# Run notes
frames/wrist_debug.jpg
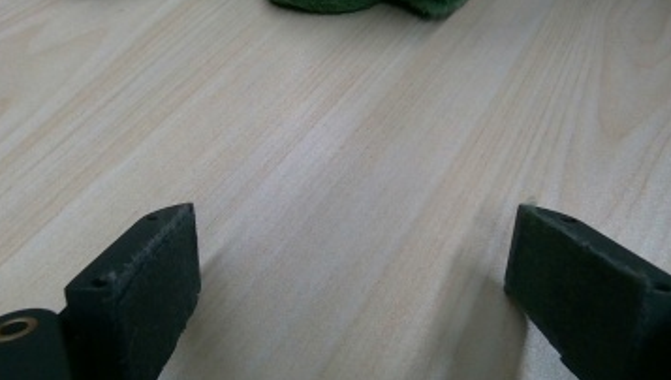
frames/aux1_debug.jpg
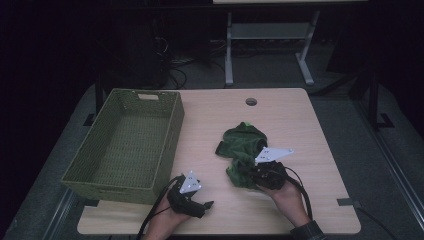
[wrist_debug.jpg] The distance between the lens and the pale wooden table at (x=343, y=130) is 12.8 centimeters.
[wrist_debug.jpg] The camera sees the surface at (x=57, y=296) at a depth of 9.8 centimeters.
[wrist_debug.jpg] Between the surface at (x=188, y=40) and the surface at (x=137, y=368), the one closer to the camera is the surface at (x=137, y=368).
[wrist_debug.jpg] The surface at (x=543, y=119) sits 13.4 centimeters from the camera.
